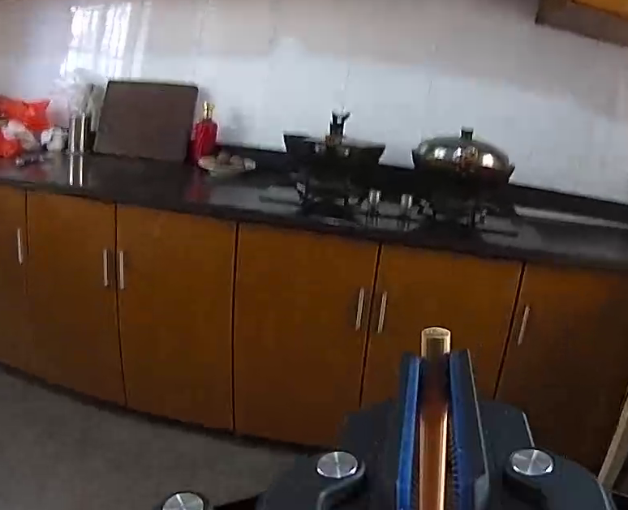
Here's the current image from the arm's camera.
Q: Can you tell how far the point at 555,58 is from the camera?
A) 3.51 metres B) 1.54 metres C) 2.32 metres
A: B
Q: What is the Euclidean distance between the point at 172,90 and the point at 329,267?
A) 1.77 metres B) 0.98 metres C) 0.54 metres
A: B
Q: What's the camera's distance to the point at 502,19?
A) 4.88 metres B) 2.74 metres C) 1.54 metres D) 8.70 metres
A: C
Q: When you look at this photo, can you tell me which of the two, the point at 172,90 or the point at 133,386, is positioned farther away from the camera that took it?
A) the point at 172,90 B) the point at 133,386
A: A
Q: Is the point at 75,89 out past 4 metres from the camera?
A) No B) Yes
A: A
Q: is the point at 363,96 closer than 0.7 metres to the camera
A) No B) Yes
A: A
Q: Report the depth value at the point at 329,267.
A) 0.65 metres B) 1.27 metres
A: B
